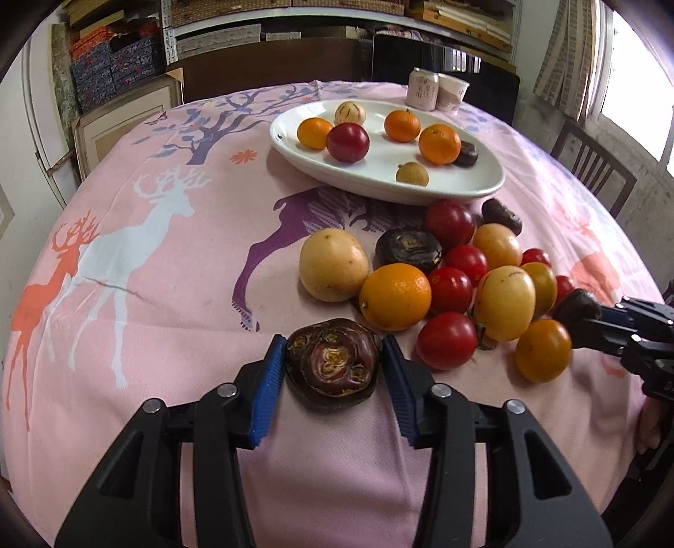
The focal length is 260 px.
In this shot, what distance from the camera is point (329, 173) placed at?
0.575 feet

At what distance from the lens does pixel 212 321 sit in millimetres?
137

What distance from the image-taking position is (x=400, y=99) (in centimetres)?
47.4

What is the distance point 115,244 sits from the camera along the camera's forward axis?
0.166m

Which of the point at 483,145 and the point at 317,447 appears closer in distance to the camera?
the point at 317,447

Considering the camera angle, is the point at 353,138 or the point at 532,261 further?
the point at 353,138

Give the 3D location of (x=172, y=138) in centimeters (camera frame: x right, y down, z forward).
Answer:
(-26.3, -22.6, 31.8)

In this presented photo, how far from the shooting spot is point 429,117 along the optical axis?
1.006 feet

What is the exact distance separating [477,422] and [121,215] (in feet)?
1.011

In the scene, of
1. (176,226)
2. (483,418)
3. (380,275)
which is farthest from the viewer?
(176,226)

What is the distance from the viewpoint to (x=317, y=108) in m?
0.294

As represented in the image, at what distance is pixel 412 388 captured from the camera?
7.9 centimetres

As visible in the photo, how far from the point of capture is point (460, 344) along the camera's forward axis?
4.35 inches

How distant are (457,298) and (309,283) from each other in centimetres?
8.0

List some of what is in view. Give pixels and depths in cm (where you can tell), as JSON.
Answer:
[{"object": "wooden chair", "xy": [598, 169]}, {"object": "drink can", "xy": [423, 89], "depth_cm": 40.1}, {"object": "paper cup", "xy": [453, 93], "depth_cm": 40.3}, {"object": "dark brown water chestnut", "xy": [332, 371]}, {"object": "white oval plate", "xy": [463, 186]}]

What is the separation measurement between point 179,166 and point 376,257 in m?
0.255

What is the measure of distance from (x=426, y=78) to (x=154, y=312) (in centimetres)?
57.4

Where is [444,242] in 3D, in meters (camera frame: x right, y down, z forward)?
(0.075, -0.024, 0.162)
